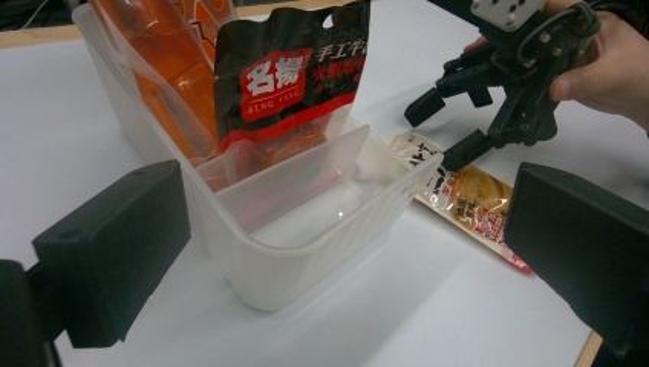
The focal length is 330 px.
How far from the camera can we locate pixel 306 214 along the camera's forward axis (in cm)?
25.5

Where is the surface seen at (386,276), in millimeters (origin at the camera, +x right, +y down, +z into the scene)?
(43, 65, 233)

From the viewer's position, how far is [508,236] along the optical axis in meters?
0.081

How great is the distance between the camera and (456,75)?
32.3 centimetres

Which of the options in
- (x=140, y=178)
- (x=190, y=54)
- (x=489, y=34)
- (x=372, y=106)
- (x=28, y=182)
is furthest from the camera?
(x=372, y=106)

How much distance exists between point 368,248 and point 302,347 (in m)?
0.085

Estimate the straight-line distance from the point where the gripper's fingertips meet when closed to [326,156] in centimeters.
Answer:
12.5

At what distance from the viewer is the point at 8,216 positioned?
0.696 ft

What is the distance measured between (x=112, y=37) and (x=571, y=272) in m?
0.189

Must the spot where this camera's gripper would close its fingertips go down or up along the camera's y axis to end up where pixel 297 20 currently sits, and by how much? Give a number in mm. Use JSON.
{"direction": "up", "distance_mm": 65}

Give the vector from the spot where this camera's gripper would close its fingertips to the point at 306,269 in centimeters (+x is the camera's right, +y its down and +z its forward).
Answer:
(-1.3, 4.5, 4.8)

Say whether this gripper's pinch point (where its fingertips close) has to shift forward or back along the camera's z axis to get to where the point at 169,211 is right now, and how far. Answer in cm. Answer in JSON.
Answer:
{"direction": "back", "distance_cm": 2.9}

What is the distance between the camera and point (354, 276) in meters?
0.228

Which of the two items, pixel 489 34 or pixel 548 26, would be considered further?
pixel 489 34

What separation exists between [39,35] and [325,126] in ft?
1.212

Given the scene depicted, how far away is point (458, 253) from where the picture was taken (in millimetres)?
259

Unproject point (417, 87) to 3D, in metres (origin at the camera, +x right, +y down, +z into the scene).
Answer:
(0.118, -0.122, 0.423)

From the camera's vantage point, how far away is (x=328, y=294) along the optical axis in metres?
0.215

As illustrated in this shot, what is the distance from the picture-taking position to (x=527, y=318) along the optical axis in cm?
23.1

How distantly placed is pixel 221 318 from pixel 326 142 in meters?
0.126

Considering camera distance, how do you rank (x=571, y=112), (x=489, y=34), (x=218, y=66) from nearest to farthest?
(x=218, y=66) → (x=489, y=34) → (x=571, y=112)

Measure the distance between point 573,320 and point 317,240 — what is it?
0.222 meters

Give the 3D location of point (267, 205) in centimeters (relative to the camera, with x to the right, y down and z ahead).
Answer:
(-3.8, 1.5, 22.2)

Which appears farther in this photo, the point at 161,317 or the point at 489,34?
the point at 489,34

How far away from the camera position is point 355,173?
27.7cm

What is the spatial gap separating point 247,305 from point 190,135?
0.347ft

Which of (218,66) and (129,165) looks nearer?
(218,66)
